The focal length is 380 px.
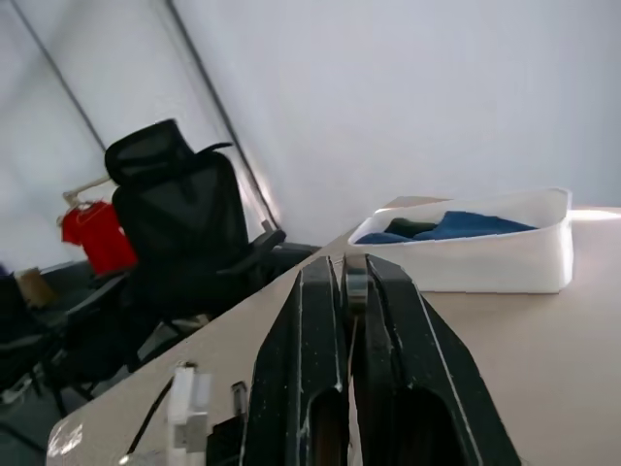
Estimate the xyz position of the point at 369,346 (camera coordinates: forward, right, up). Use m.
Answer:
(0.064, 0.011, -0.019)

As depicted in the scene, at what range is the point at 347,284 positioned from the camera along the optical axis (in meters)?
0.076

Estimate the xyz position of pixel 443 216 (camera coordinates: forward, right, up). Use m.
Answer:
(0.529, 0.190, 0.020)

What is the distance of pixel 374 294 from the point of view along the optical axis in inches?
2.98

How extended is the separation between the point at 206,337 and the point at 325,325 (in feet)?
2.105

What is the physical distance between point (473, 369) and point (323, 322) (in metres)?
0.025

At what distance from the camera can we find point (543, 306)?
0.403 m

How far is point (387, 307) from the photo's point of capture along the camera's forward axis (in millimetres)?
71

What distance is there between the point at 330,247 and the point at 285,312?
0.681 metres

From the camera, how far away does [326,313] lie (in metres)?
0.070

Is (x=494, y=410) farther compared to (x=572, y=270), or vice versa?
(x=572, y=270)

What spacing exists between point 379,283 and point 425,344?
0.018m

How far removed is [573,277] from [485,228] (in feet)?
0.345

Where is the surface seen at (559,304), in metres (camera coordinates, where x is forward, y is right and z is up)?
(0.397, 0.264, -0.076)

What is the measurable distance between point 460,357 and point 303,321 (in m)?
0.027

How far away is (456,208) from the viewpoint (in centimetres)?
51.5

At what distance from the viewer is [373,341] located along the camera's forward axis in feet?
0.214

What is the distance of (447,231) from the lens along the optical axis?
1.607ft

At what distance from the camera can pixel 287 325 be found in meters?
0.070
